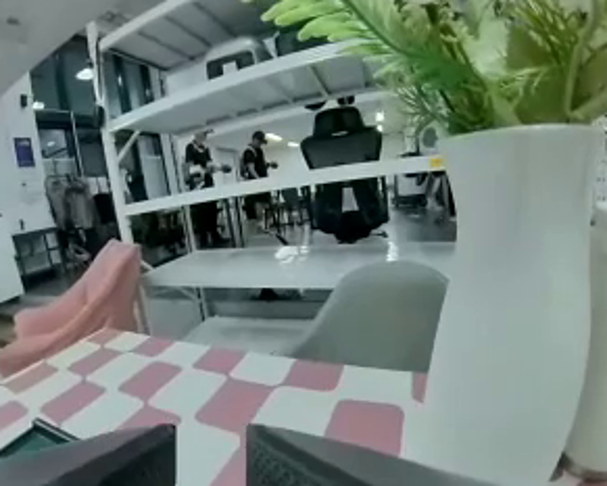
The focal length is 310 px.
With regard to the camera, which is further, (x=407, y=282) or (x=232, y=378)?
(x=407, y=282)

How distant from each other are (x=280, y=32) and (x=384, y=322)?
3.867 feet

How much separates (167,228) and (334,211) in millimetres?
2262

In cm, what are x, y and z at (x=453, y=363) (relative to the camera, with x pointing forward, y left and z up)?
(16.2, -8.2, -6.2)

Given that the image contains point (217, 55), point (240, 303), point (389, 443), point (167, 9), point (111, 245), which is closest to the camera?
point (389, 443)

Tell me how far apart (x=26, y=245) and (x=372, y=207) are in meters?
4.401

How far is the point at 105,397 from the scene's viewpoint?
315 millimetres

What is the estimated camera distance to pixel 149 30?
1.243 meters

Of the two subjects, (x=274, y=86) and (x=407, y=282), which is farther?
(x=274, y=86)

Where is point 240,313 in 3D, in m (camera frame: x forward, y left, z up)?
(2.023, 0.403, -0.471)

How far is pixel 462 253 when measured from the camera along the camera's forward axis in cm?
16.3

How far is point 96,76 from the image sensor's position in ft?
4.042

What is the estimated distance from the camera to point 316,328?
72.3 cm

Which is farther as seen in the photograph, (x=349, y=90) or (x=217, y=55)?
(x=349, y=90)

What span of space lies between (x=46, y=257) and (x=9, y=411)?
4.718 metres

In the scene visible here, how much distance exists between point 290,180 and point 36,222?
14.294 ft

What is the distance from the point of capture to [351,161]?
2.026 metres

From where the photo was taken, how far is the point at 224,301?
206.1cm

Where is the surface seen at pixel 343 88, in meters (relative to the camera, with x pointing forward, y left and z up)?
(1.558, -0.221, 0.768)

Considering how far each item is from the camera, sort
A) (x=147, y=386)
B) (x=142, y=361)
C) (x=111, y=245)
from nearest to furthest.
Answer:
(x=147, y=386) < (x=142, y=361) < (x=111, y=245)

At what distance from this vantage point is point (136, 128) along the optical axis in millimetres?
1410

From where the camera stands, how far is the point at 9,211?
9.987 ft

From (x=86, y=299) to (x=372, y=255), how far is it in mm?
1503
